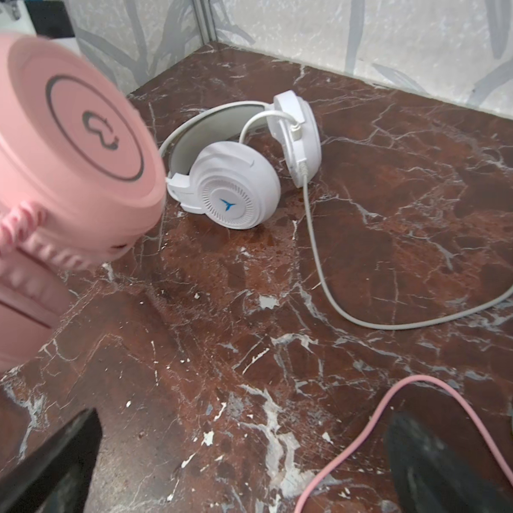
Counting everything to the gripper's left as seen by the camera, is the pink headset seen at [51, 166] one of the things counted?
Yes.
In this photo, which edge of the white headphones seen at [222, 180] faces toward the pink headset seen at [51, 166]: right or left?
Left.
